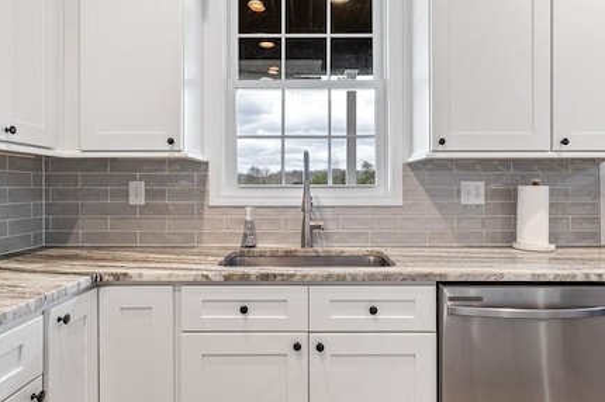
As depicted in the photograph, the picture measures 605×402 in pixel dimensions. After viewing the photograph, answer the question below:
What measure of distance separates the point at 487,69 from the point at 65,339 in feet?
6.20

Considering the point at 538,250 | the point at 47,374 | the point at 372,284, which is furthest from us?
the point at 538,250

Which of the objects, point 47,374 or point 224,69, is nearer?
point 47,374

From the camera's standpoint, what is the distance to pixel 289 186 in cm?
249

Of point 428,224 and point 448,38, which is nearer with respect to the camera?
point 448,38

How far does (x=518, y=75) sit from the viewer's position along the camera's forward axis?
1985 millimetres

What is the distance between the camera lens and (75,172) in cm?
242

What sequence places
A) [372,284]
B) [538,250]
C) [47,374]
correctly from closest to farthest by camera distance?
[47,374] < [372,284] < [538,250]

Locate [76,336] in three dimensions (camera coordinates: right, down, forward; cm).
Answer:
(-75, 45, 160)

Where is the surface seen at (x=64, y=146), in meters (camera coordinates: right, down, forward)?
(-1.02, -0.23, 2.04)

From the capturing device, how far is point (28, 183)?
232 cm

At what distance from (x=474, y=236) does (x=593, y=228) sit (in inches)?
23.5

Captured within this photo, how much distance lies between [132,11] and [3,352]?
55.8 inches

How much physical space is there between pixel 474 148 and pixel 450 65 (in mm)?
369

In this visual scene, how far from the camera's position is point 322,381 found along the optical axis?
5.66ft

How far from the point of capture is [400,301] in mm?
1711

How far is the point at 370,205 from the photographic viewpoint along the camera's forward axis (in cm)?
241

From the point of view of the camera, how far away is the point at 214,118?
2407 millimetres

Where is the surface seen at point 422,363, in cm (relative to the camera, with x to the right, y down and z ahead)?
(43, 58, 171)

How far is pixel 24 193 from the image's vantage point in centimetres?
228

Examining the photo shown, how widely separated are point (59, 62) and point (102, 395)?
1.35m

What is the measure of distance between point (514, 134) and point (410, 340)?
0.99 meters

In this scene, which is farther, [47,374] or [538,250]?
[538,250]
